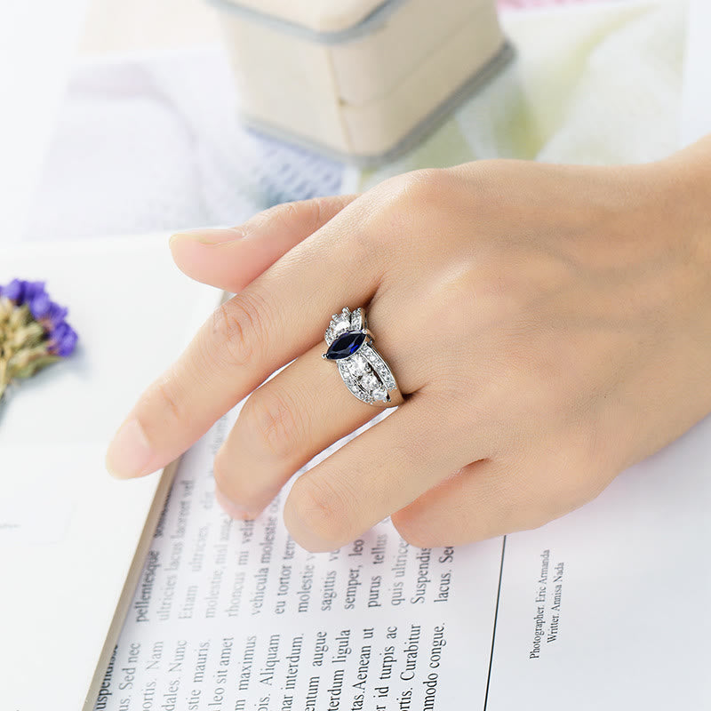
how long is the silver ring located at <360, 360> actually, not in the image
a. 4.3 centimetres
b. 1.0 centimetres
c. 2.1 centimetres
c
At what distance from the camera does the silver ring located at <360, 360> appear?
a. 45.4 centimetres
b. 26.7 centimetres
b
